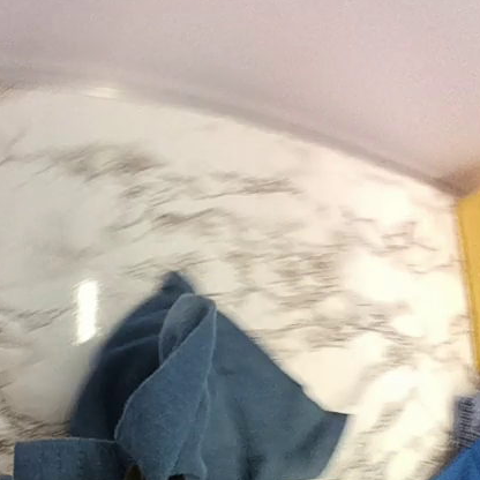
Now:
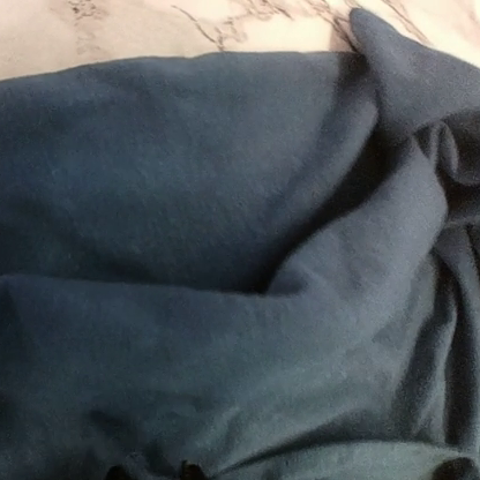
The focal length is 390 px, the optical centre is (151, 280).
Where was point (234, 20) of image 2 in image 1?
out of view
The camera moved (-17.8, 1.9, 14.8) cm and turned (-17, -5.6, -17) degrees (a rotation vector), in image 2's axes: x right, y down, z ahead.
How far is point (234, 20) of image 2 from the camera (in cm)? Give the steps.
Same point in image 1: out of view, so can't triangulate
Depth by eye ≈ 9.6 cm
